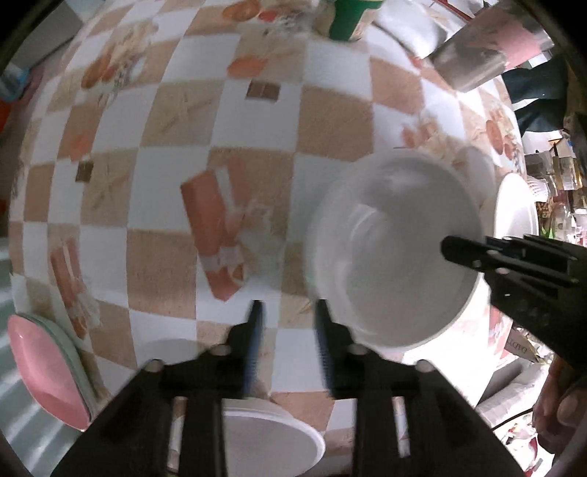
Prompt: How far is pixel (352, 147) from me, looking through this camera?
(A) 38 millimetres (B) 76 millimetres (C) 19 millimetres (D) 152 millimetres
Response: (D)

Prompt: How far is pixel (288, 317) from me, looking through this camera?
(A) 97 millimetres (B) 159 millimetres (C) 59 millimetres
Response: (B)

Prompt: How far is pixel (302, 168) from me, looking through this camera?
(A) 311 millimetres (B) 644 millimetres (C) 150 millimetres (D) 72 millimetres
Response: (C)

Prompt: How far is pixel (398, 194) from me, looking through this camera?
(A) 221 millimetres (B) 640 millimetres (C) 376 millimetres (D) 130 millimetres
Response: (D)

